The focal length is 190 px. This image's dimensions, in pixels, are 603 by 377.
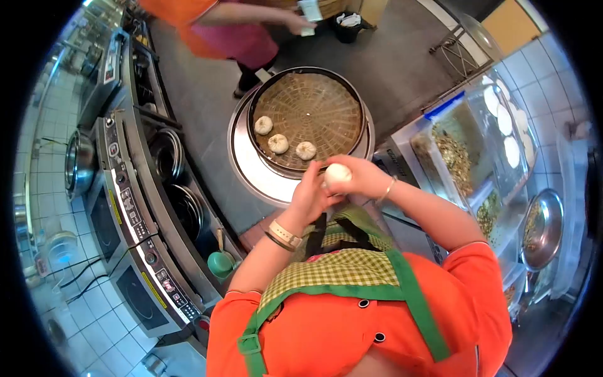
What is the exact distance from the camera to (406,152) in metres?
0.456

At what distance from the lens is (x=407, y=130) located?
473mm

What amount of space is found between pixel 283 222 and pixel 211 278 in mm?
594

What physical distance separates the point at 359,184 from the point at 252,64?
789 mm

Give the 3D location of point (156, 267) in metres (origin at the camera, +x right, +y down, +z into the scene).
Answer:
(-0.633, 0.302, 0.581)

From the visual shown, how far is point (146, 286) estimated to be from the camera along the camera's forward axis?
0.502m

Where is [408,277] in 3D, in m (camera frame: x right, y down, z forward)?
(0.114, 0.093, 0.182)

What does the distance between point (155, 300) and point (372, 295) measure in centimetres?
82.7

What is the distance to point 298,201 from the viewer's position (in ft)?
1.144

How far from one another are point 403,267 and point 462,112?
0.590m

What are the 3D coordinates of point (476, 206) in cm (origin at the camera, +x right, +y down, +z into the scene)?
(42.3, 2.9, 34.3)

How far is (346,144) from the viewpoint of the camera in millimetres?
654

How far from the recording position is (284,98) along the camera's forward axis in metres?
0.660

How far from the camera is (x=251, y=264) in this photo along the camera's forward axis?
319mm

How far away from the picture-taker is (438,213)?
0.919 feet

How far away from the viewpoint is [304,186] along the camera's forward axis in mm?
354
